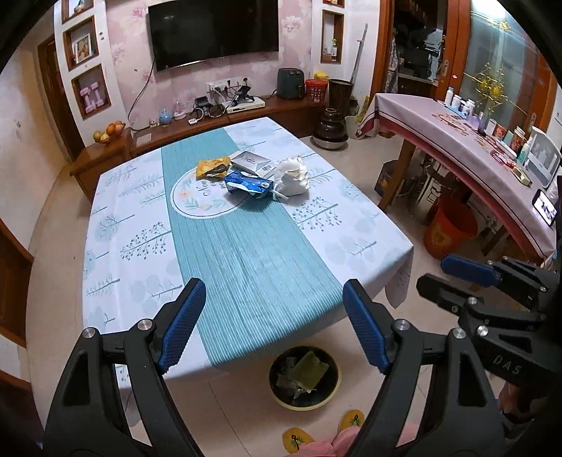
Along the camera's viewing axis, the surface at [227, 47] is 145.9 centimetres out.
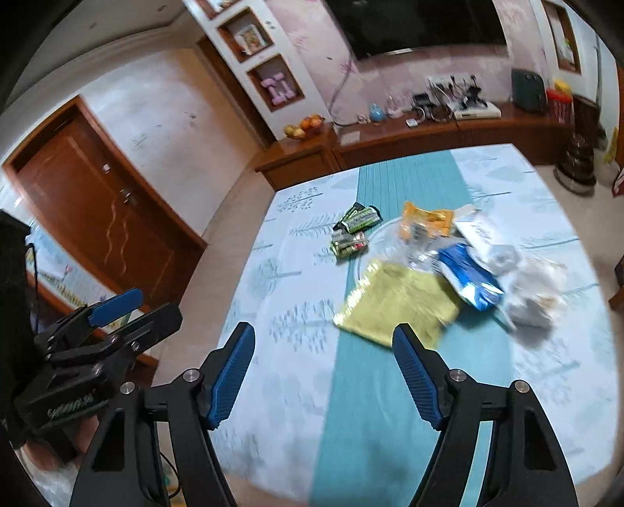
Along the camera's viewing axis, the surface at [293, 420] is 28.3 centimetres out.
